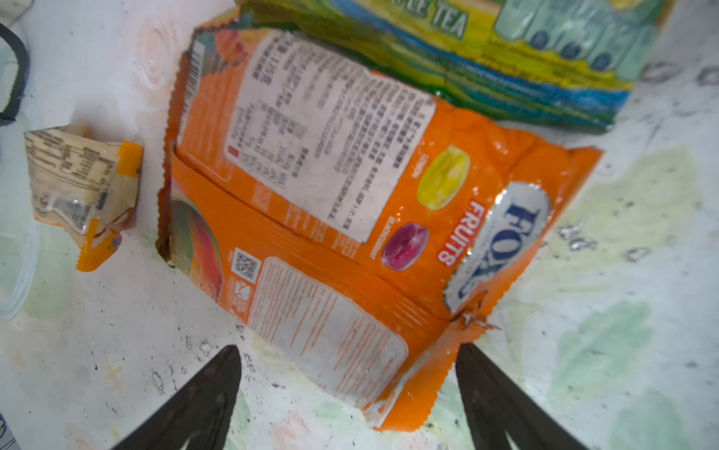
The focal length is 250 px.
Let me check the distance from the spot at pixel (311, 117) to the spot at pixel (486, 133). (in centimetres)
Close to 5.3 cm.
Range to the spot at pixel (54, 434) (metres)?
Looks like 0.286 m.
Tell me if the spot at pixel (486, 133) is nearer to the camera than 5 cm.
No.
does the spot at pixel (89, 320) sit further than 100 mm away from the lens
Yes.
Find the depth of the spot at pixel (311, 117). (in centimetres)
It's 8.0 cm away.
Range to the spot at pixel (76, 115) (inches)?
The depth is 7.0 in.
